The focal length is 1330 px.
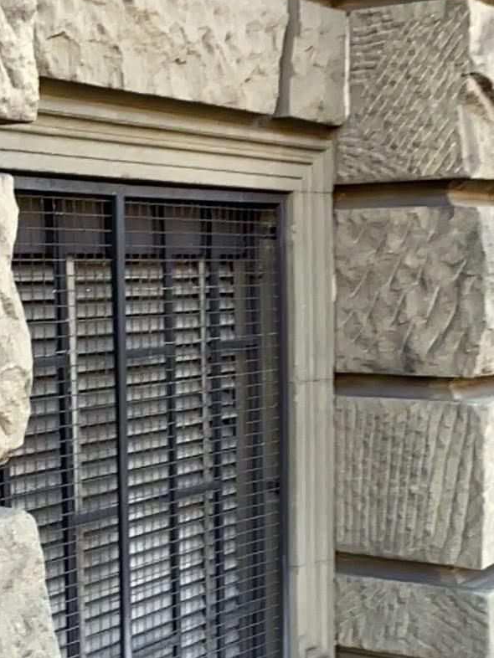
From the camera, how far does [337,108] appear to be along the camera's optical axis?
3496mm

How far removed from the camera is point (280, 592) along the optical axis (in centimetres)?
362

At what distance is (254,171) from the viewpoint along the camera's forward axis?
331cm

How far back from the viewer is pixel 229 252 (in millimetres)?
3417

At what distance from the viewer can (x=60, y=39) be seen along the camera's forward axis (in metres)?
2.52

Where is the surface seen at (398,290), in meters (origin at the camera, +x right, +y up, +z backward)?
(0.40, 0.10, -3.52)

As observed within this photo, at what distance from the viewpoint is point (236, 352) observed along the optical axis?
3452 mm

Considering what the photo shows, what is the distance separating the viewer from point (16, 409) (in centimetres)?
195

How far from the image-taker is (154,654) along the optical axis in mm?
3166

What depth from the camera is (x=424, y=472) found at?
350cm

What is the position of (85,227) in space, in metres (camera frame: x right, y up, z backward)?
(-0.35, 0.22, -2.89)
